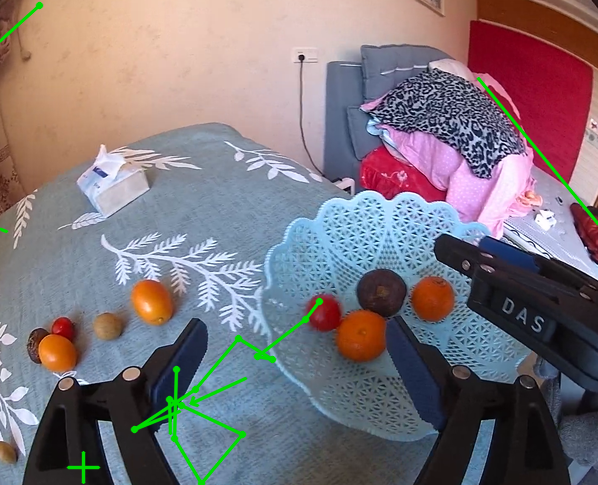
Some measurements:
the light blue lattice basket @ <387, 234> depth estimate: 25.0 cm.
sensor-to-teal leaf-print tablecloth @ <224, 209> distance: 32.5 cm.
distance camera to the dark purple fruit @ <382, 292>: 19.5 cm.
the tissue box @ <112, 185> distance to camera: 29.9 cm.
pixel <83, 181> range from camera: 31.4 cm.
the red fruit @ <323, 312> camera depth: 18.2 cm.
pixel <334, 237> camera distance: 24.2 cm.
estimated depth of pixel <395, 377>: 16.8 cm.
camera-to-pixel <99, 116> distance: 74.3 cm.
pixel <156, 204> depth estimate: 33.0 cm.
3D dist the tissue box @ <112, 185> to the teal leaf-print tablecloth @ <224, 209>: 18.0 cm.
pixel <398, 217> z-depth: 24.7 cm.
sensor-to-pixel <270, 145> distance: 139.8 cm.
